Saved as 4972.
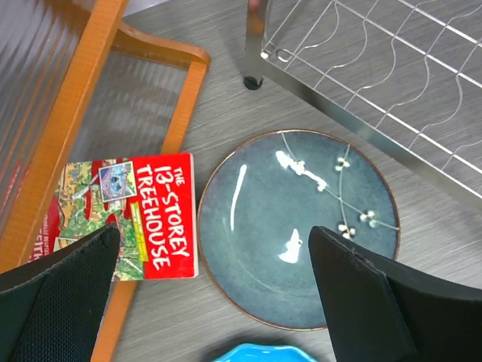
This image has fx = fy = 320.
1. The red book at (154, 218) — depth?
about 32.9 centimetres
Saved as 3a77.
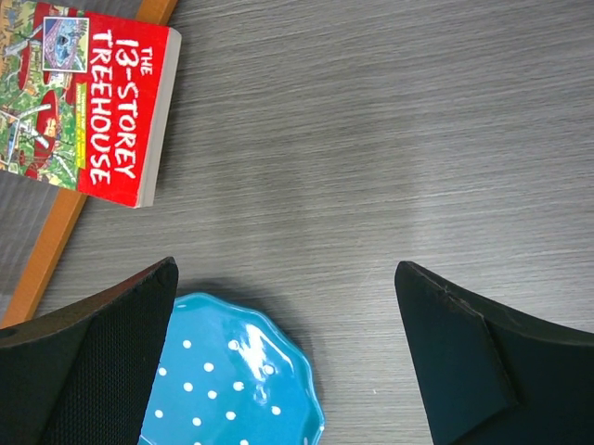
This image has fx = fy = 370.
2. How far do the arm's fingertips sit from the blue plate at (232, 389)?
about 21.1 centimetres
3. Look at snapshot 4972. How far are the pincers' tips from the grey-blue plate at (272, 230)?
about 21.7 centimetres
